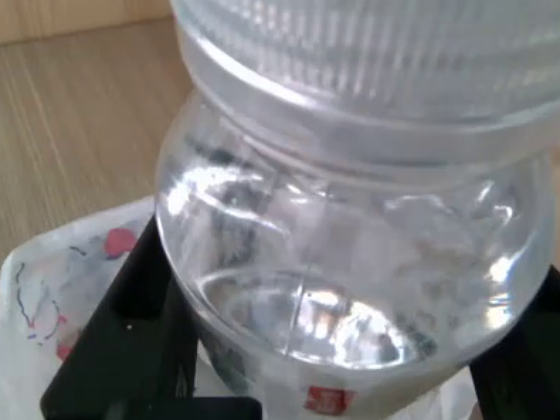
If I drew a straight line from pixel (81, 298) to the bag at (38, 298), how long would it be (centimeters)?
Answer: 3.5
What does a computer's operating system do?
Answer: It manages the computer's hardware and lets other programs run.
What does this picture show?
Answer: It shows a close-up of a transparent lidded container between black gripper fingers, above white printed plastic on a wood-look surface.
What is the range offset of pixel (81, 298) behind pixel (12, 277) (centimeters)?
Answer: 4.7
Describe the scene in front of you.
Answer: A clear plastic container with a ridged screw lid fills much of the view, with black gripper fingers on either side of it. Beneath it is a white plastic sheet or bag with red and dark blue markings. Behind that is a light brown surface with a wood grain.
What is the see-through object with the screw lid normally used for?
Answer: Storing food or small items
